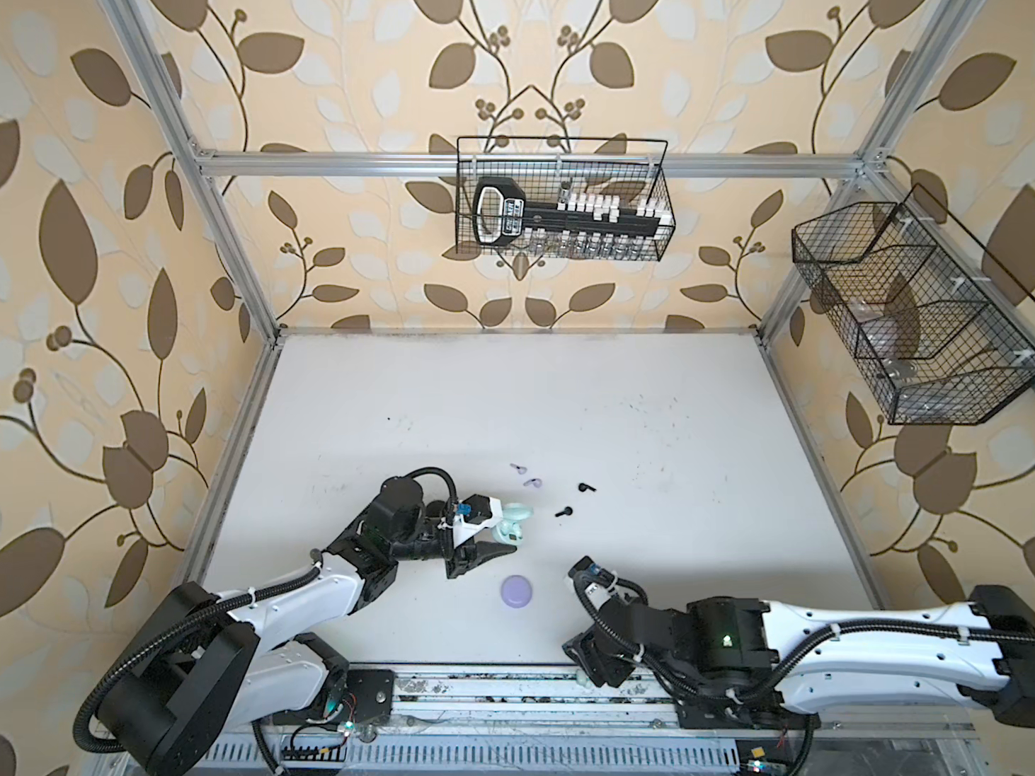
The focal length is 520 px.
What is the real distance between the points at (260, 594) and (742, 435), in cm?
91.4
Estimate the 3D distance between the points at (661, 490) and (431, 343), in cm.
59.2
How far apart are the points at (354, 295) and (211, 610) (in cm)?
84.2
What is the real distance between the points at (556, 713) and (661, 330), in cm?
86.3
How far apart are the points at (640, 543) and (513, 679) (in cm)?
31.1
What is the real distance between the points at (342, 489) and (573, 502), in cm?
42.8
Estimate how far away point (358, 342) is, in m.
1.221
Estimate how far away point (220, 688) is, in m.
0.422
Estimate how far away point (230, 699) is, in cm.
44.3
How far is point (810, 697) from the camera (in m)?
0.600
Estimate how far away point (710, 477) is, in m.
0.984
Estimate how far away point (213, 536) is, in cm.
93.9
